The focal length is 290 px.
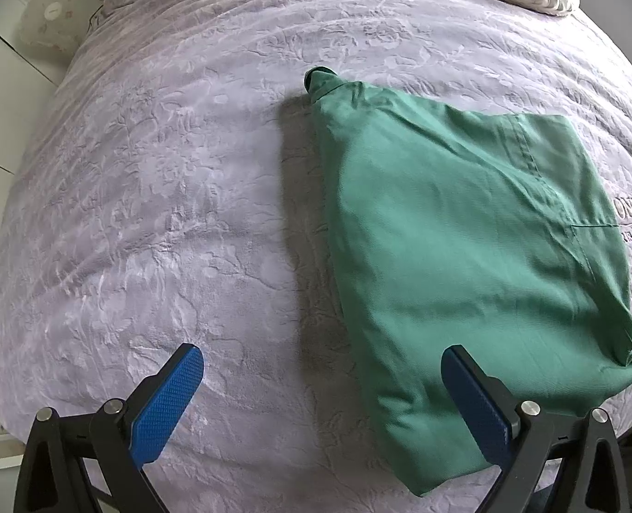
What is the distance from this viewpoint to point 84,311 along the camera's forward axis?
0.811 ft

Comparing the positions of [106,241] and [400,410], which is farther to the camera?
[106,241]

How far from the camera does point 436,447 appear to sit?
0.131 m

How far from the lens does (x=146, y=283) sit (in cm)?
24.4

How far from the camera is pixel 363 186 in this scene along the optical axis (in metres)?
0.190

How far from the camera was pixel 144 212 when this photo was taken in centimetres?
26.8

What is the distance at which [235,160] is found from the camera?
0.269 metres

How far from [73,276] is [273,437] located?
30.3cm

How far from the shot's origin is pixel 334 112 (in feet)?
0.718

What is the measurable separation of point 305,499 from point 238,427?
8.3 cm

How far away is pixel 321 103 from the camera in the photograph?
9.03 inches

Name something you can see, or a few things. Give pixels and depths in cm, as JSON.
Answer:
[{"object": "lilac bedspread", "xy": [156, 189], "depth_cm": 27.4}, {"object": "green garment", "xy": [456, 235], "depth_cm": 17.2}]

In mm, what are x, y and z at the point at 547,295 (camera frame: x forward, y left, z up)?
(152, -164, -27)

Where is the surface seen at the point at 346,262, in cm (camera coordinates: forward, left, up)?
(18.3, -1.9, -0.4)

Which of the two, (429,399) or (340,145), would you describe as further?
(340,145)

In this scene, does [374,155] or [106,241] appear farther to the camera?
[106,241]

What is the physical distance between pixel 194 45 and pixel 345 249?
449 millimetres

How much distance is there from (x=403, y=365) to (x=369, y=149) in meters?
0.149
